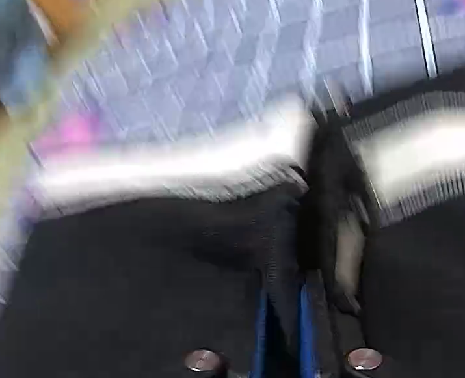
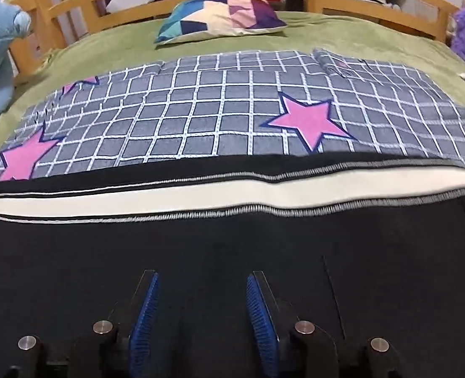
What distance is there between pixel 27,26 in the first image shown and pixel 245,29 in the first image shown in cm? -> 71.3 cm.
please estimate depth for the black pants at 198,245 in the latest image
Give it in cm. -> 20.2 cm.
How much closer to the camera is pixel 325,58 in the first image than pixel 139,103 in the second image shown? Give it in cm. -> 13.1 cm.
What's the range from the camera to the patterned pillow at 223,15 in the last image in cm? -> 61.7 cm.
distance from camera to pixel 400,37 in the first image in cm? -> 22.8 cm.
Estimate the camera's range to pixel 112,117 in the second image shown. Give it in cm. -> 37.7 cm.
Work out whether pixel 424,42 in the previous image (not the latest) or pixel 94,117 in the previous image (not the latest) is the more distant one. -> Pixel 94,117 in the previous image (not the latest).
